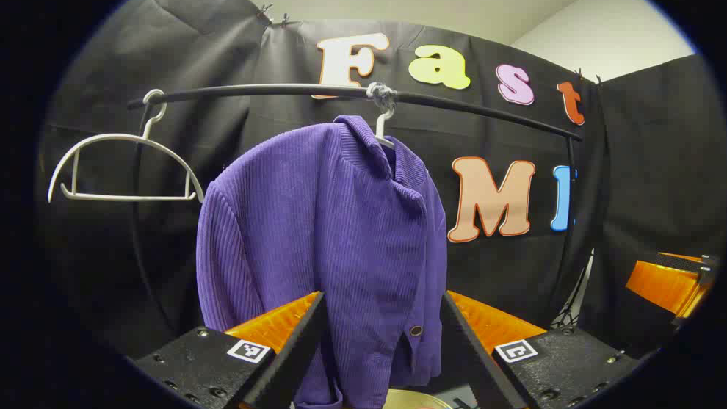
Query: What's the z-distance of the spot at pixel (x=341, y=84) from the camera? In cm, please. No need to be exact. Tell me briefly.
Result: I'd estimate 65 cm.
Query: The purple ribbed cardigan at (x=327, y=227) — depth? In cm, please. No need to be exact. Tell me briefly.
Result: Roughly 20 cm from the viewpoint.
Query: Work out how far the spot at pixel (x=371, y=21) is from the camera's viewpoint. In cm, please. No need to be exact. Tell me briefly.
Result: It's roughly 65 cm from the lens.
Query: Of the two, the spot at pixel (x=267, y=257) and the black rail at (x=261, y=89), which is closest to the camera? Tell me briefly.
Result: the spot at pixel (x=267, y=257)
